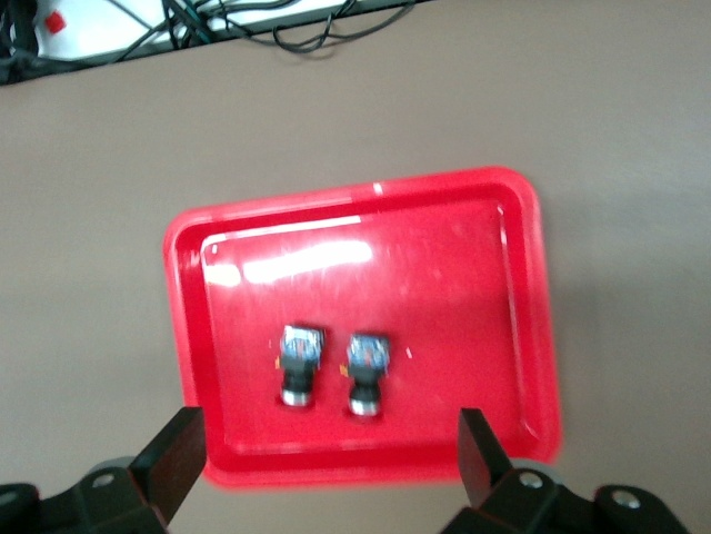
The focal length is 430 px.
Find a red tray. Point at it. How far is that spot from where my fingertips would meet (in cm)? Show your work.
Where the fingertips would meet: at (331, 434), depth ≈ 16.4 cm
Red tray: at (467, 255), depth ≈ 38.6 cm
Ahead = object depth − fingertip depth = 38.6 − 16.4 = 22.2 cm
Right of the fingertips ≈ 10.7 cm
Down from the fingertips ≈ -7.7 cm
Total distance = √(ahead² + right² + down²) = √(22.2² + 10.7² + (-7.7)²) = 25.8 cm
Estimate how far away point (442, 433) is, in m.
0.399
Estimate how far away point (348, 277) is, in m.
0.401
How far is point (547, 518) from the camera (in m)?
0.093
